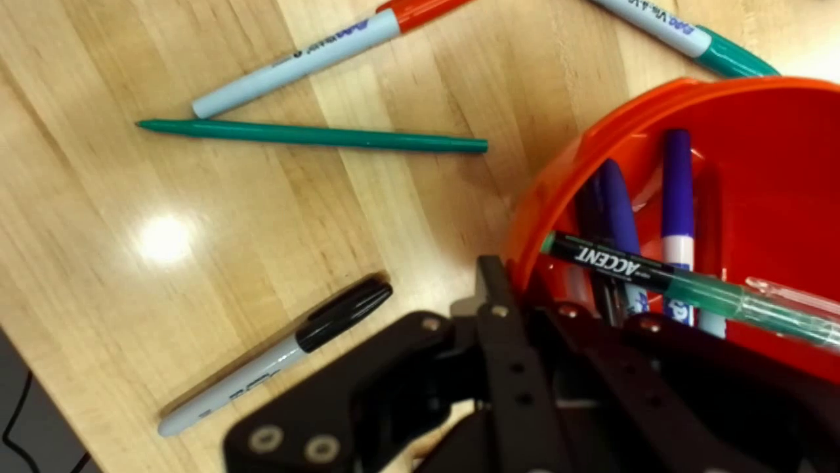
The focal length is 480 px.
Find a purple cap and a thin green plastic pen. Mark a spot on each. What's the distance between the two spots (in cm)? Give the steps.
Purple cap: at (678, 192), depth ≈ 17.3 cm
Thin green plastic pen: at (202, 129), depth ≈ 20.2 cm
Gap across the image ≈ 18.6 cm
Depth gap = 20.2 - 17.3 = 2.9 cm
Straight-line distance = √(gap across the image² + depth gap²) = √(18.6² + 2.9²) = 18.8 cm
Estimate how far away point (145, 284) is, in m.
0.225
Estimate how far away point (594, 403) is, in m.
0.097
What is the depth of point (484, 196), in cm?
23.1
